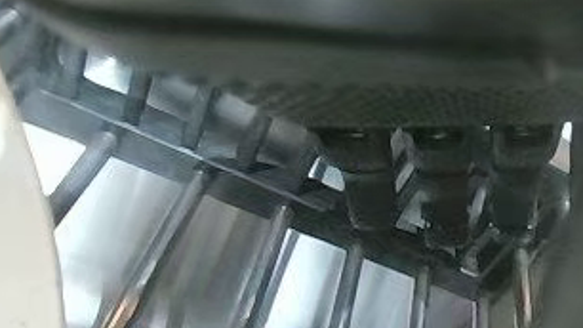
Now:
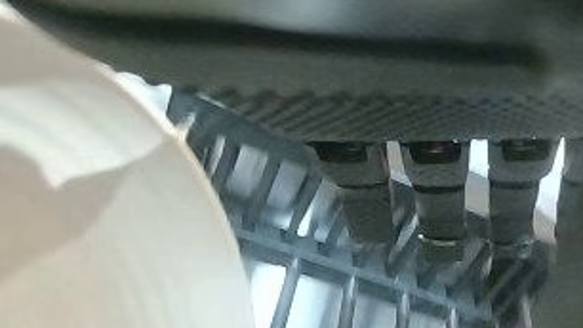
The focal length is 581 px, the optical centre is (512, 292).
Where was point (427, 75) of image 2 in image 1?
on the gripper
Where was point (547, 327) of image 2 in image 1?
on the gripper
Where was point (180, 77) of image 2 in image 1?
on the gripper
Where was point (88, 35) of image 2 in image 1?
on the gripper
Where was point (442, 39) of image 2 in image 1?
on the gripper
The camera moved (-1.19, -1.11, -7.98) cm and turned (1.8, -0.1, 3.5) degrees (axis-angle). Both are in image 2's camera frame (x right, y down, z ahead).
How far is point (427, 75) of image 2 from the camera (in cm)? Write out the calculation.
Match in image 1: it moves with the camera, so can't triangulate
Estimated depth ~ 6.0 cm
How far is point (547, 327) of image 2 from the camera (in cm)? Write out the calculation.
Match in image 1: it moves with the camera, so can't triangulate
Estimated depth ~ 6.1 cm
